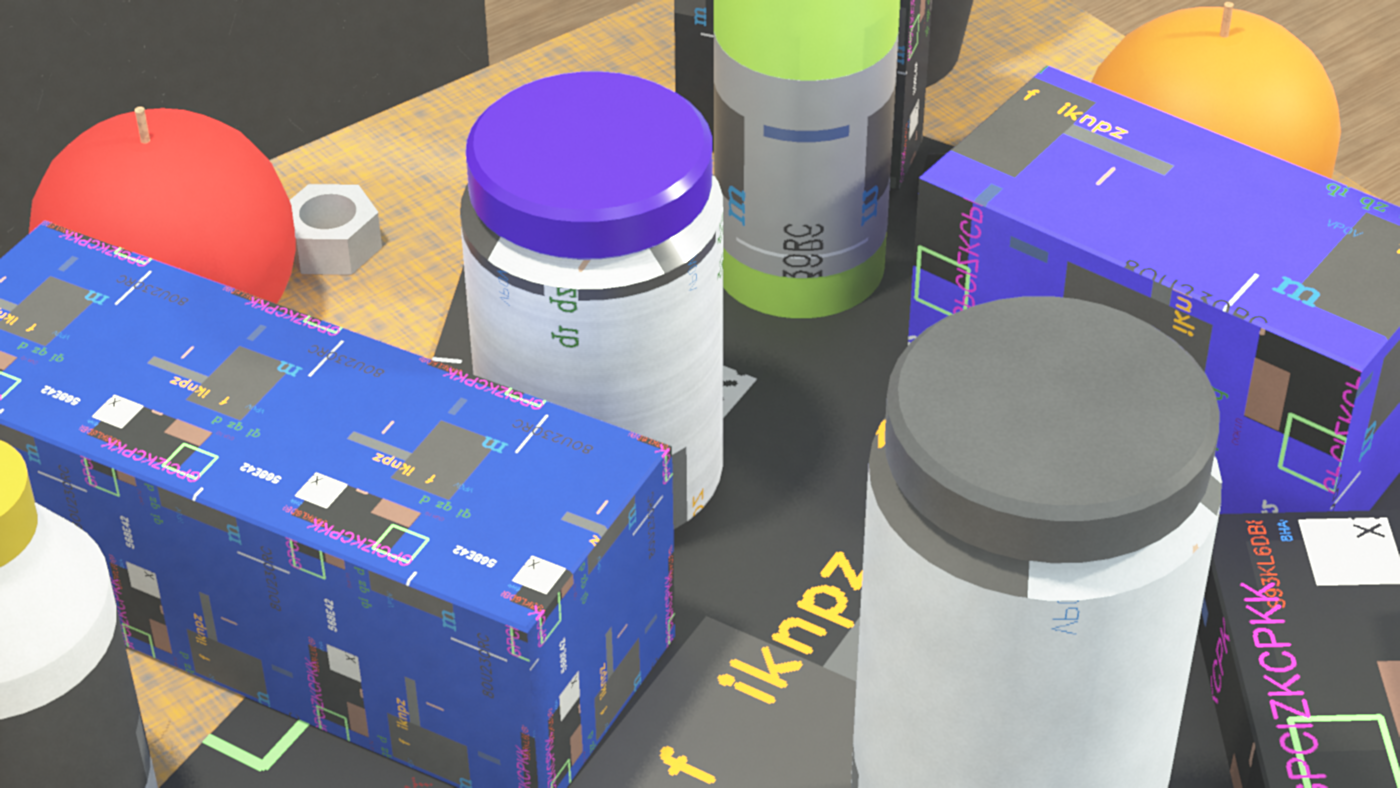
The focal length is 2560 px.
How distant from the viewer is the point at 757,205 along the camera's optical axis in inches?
28.01

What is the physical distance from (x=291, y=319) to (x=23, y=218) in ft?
1.766

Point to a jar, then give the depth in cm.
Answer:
(602,261), 60.1 cm

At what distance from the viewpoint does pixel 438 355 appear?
722 millimetres

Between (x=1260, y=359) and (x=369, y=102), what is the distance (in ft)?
2.214

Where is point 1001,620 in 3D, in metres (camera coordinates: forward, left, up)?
(0.478, -0.056, -0.042)

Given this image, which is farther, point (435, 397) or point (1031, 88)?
point (1031, 88)

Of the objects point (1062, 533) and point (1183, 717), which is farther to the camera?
point (1183, 717)

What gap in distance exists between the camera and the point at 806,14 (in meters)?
0.667

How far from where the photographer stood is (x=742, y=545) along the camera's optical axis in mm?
667

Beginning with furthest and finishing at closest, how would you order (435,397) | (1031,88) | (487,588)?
(1031,88)
(435,397)
(487,588)

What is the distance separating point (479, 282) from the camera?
2.028ft

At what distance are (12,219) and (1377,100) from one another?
1.104 metres

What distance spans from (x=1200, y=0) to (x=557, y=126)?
144.2 centimetres

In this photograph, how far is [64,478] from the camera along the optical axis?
60.7 cm

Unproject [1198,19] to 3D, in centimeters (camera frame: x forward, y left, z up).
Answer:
(72.7, -14.2, 10.6)

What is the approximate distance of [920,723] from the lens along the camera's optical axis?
0.510 m

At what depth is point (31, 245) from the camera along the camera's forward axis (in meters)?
0.654
